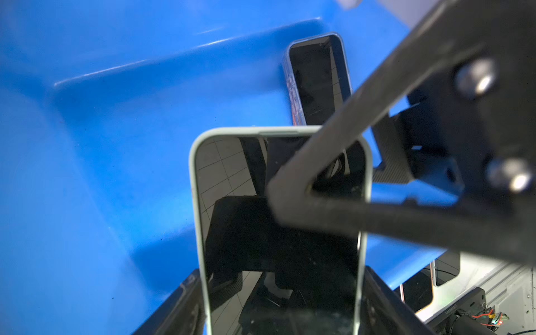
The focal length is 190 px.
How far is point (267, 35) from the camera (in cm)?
23.3
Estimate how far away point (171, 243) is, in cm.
22.4
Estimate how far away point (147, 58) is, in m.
0.199
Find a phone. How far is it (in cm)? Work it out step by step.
Location: (317, 77)
Opposite edges: (287, 85), (348, 74)
Apparent span = sqrt((348 - 287)^2 + (85 - 74)^2) = 62 px
Actual span: about 7.9 cm
Distance from the camera = focal length * actual span / apparent span = 190 * 7.9 / 62 = 24.2 cm
